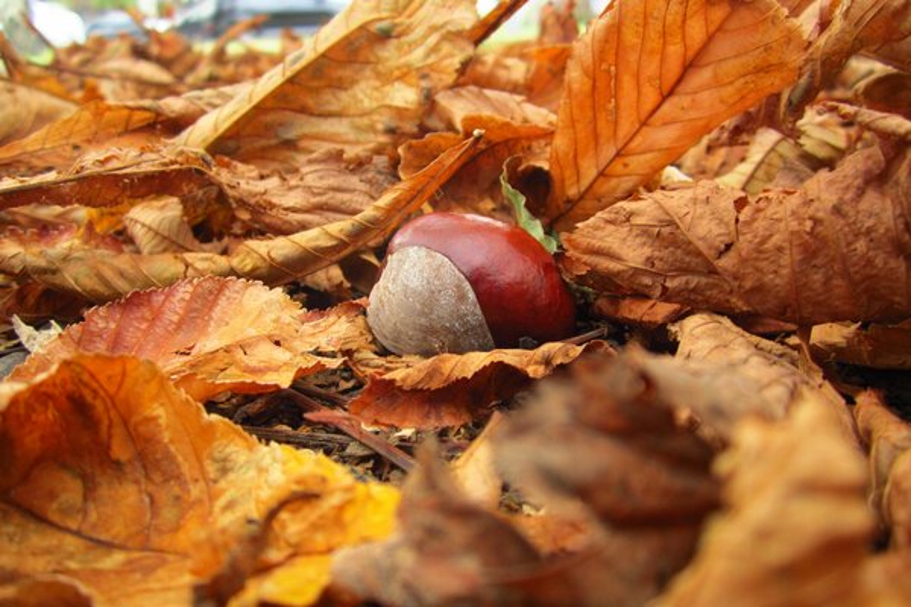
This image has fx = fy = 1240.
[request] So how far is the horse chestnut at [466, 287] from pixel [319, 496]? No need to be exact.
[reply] Looks like 0.06 m.
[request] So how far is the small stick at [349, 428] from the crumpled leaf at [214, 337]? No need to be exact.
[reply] Looks like 0.03 m.
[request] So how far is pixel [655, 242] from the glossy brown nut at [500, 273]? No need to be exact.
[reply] Looks like 0.03 m.
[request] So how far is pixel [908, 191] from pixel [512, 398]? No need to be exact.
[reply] Looks like 0.07 m.
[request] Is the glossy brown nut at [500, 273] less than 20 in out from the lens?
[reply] yep
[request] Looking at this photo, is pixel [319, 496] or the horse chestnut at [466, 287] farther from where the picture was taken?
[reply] The farther one is the horse chestnut at [466, 287].
